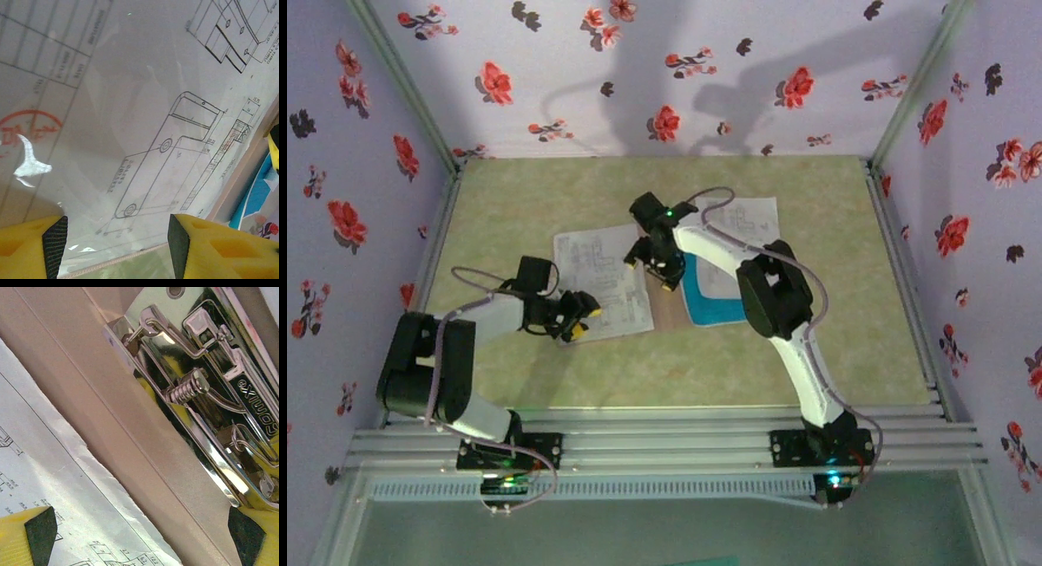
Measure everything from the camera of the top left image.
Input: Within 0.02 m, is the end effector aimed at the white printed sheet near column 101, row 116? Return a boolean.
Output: False
